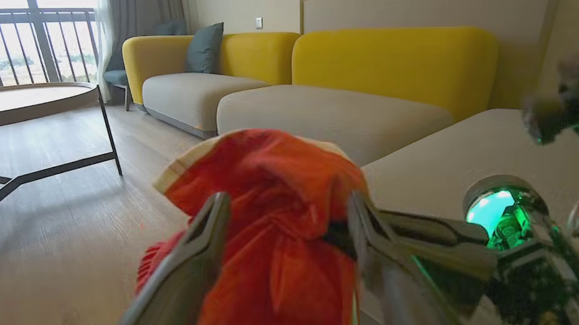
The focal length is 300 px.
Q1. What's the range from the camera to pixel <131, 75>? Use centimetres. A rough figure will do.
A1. Around 254 centimetres.

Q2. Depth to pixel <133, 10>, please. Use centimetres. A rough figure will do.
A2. Around 292 centimetres.

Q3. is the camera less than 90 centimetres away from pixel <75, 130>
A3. No.

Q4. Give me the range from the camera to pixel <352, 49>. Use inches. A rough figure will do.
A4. Around 61 inches.

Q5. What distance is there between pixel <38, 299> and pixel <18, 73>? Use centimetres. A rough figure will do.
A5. Around 278 centimetres.

